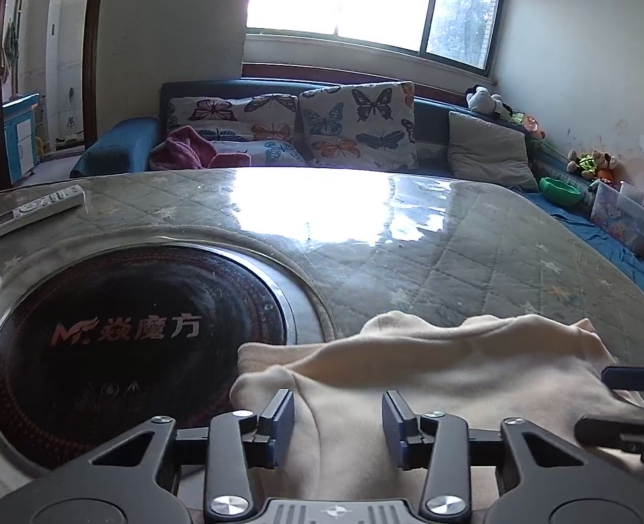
- the table at <486, 237> observed depth: 0.43 meters
- measured distance the table at <486, 237> to the spot at <344, 236>: 0.19 meters
- more remote of the spot at <439, 4> and the spot at <344, 236>: the spot at <439, 4>
- depth at the spot at <116, 144>: 1.12 meters
